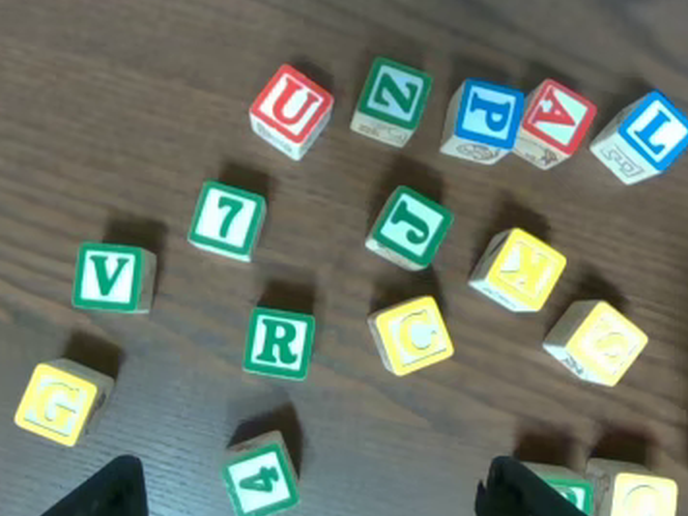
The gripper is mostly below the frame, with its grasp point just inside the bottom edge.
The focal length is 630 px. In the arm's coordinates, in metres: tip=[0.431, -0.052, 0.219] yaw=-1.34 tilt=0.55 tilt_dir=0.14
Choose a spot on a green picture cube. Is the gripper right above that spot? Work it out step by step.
Green picture cube: at (275, 350)
Going straight down, the gripper lands at: (280, 380)
Error right in the picture ≈ -0.003 m
Error up in the picture ≈ 0.015 m
Picture right, in the arm's axes = (cos(yaw), sin(yaw)) = (cos(-1.34), sin(-1.34)) = (0.229, -0.973)
Picture up, in the arm's axes = (-sin(yaw), cos(yaw)) = (0.973, 0.229)
Move = error right * picture right + error up * picture up = -0.003 * (0.229, -0.973) + 0.015 * (0.973, 0.229) = (0.014, 0.006) m
Target = tip + move = (0.431, -0.052) + (0.014, 0.006) = (0.445, -0.046) m
Length of the move = sqrt(0.014^2 + 0.006^2) = 0.015 m
Lined up (within 0.02 m)? 0.015 < 0.02, so yes
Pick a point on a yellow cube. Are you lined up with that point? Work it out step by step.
Yellow cube: at (408, 325)
Going straight down, the gripper lands at: (280, 380)
Error right in the picture ≈ 0.059 m
Error up in the picture ≈ 0.027 m
Picture right, in the arm's axes = (cos(yaw), sin(yaw)) = (cos(-1.34), sin(-1.34)) = (0.229, -0.973)
Picture up, in the arm's axes = (-sin(yaw), cos(yaw)) = (0.973, 0.229)
Move = error right * picture right + error up * picture up = 0.059 * (0.229, -0.973) + 0.027 * (0.973, 0.229) = (0.040, -0.051) m
Target = tip + move = (0.431, -0.052) + (0.040, -0.051) = (0.471, -0.103) m
Length of the move = sqrt(0.040^2 + (-0.051)^2) = 0.065 m
Lined up (within 0.02 m)? 0.065 >= 0.02, so no
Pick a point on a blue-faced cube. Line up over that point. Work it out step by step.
Blue-faced cube: at (640, 143)
Going straight down, the gripper lands at: (280, 380)
Error right in the picture ≈ 0.172 m
Error up in the picture ≈ 0.115 m
Picture right, in the arm's axes = (cos(yaw), sin(yaw)) = (cos(-1.34), sin(-1.34)) = (0.229, -0.973)
Picture up, in the arm's axes = (-sin(yaw), cos(yaw)) = (0.973, 0.229)
Move = error right * picture right + error up * picture up = 0.172 * (0.229, -0.973) + 0.115 * (0.973, 0.229) = (0.151, -0.141) m
Target = tip + move = (0.431, -0.052) + (0.151, -0.141) = (0.582, -0.193) m
Length of the move = sqrt(0.151^2 + (-0.141)^2) = 0.207 m
Lined up already (within 0.02 m)? 0.207 >= 0.02, so no
